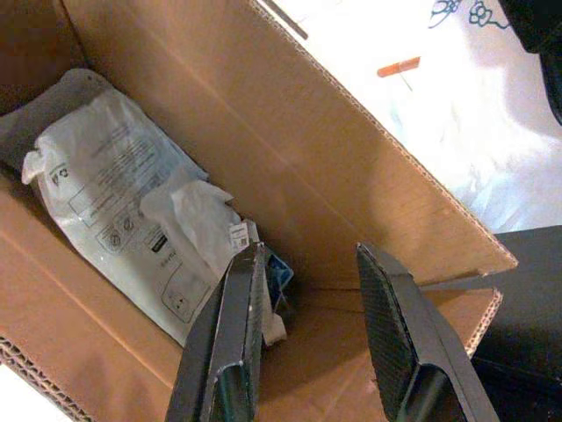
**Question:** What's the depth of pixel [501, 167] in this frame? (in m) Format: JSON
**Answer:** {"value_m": 0.383}

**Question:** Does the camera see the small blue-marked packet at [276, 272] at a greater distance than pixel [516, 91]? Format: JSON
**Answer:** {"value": true}

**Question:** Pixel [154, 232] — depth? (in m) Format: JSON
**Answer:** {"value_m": 0.372}

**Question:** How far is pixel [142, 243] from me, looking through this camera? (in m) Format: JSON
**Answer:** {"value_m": 0.362}

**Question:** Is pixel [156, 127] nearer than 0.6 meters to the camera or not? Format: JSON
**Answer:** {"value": true}

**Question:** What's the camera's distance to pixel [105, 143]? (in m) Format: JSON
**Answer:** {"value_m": 0.362}

